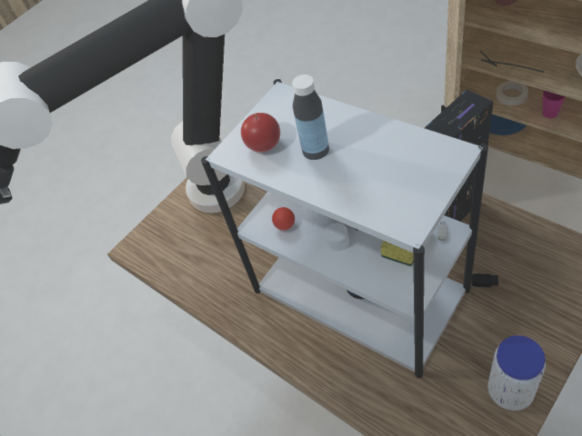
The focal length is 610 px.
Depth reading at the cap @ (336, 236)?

1063mm.

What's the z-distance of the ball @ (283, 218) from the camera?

1096mm.

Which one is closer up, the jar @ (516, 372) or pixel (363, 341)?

The jar @ (516, 372).

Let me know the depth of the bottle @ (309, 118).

881mm.

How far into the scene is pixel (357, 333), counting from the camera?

1195mm.

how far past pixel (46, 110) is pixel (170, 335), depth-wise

1084mm.

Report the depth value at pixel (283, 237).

1118mm.

